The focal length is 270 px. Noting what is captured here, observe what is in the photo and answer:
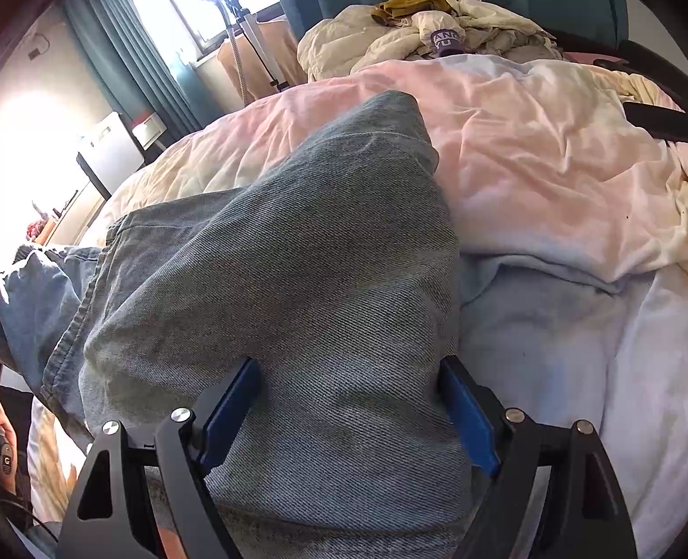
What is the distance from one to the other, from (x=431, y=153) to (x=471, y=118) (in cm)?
10.7

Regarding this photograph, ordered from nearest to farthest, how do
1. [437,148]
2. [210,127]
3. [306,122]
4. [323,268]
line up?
[323,268] < [437,148] < [306,122] < [210,127]

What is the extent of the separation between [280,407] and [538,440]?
0.09 m

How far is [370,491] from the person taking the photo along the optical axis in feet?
0.24

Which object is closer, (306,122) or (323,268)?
(323,268)

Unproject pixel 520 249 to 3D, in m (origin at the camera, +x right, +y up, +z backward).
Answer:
(0.100, 0.018, -0.130)

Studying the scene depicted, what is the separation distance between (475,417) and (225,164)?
1.176 feet

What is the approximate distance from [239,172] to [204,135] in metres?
0.20

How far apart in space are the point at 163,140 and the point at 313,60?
119.4 cm

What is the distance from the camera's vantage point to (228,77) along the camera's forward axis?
1074 mm

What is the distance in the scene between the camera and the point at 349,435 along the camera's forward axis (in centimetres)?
8.5

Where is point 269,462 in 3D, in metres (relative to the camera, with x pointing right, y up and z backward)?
(-0.028, -0.067, -0.082)

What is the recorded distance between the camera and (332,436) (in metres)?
0.09

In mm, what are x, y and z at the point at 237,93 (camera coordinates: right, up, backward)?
(-582, 1021, -1154)

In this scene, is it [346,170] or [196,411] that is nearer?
[196,411]

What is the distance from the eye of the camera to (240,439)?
0.09 metres

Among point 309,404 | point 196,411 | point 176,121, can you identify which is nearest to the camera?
point 196,411

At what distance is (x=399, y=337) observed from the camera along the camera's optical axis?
98 mm

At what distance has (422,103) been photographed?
23.4 centimetres

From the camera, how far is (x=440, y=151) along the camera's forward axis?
0.20 metres

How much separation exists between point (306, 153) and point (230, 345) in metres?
0.10

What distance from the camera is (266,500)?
7.2 centimetres
